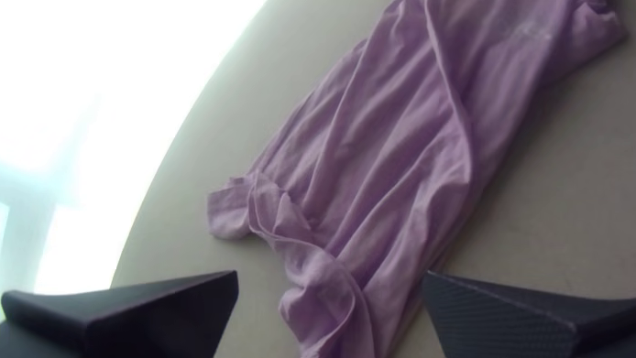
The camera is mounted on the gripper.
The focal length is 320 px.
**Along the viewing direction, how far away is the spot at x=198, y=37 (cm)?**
62.3 cm.

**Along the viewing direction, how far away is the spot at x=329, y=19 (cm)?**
41.1 cm.

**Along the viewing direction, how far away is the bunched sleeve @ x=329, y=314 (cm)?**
20.8 cm.

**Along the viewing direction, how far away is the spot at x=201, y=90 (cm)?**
54.8 cm.

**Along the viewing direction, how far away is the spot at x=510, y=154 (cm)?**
20.8 cm.

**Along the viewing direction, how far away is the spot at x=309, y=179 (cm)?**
29.9 cm.

